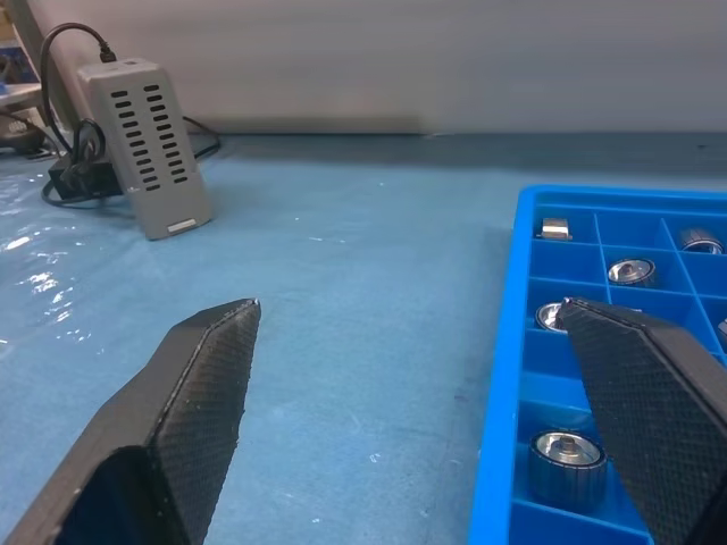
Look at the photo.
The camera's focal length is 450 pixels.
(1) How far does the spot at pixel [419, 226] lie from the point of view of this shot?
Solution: Close to 463 millimetres.
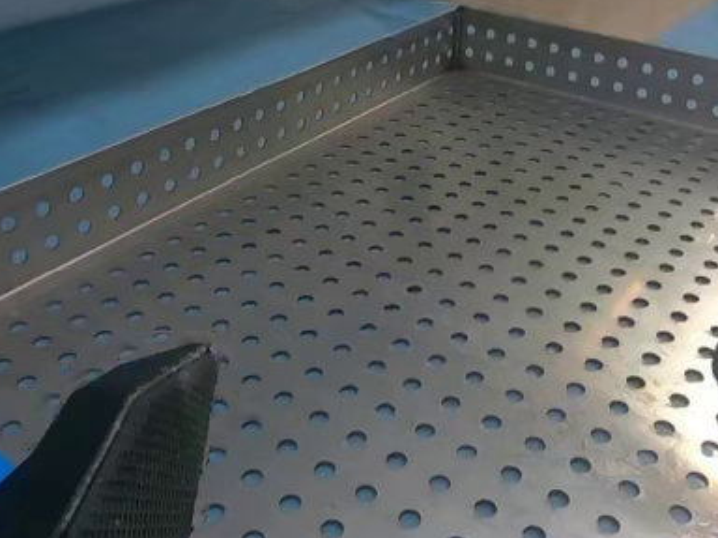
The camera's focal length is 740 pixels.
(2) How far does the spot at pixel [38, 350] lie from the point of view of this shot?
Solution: Close to 245 millimetres.
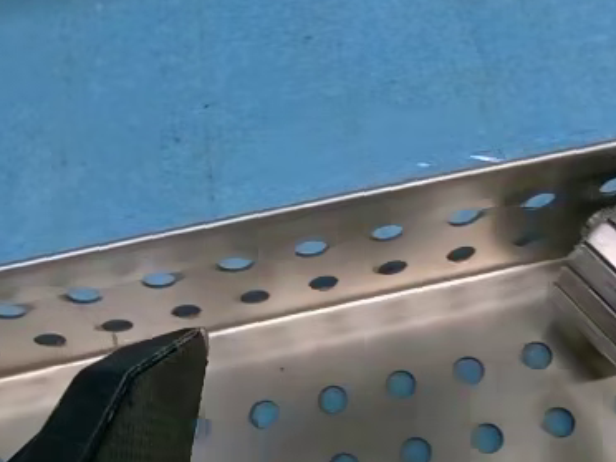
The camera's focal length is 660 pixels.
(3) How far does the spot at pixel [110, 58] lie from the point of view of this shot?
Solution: Close to 186 millimetres.
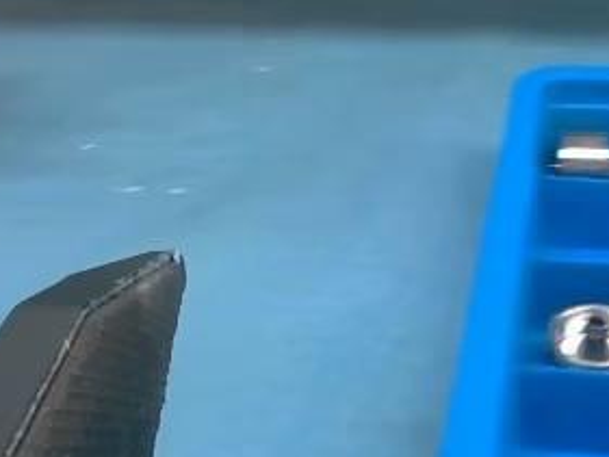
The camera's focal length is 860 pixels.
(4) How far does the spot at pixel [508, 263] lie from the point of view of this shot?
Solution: Close to 268 millimetres.
